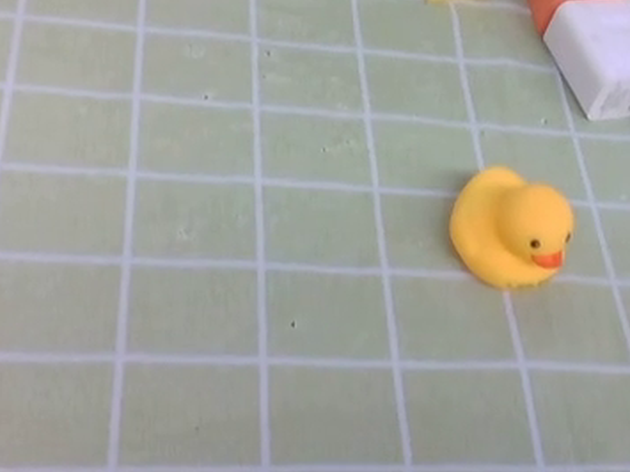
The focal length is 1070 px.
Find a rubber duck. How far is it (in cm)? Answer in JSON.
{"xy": [510, 224], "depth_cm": 40.4}
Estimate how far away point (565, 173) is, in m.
0.472
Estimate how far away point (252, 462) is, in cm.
35.2
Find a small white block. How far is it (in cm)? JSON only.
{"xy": [613, 57], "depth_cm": 48.5}
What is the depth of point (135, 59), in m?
0.457
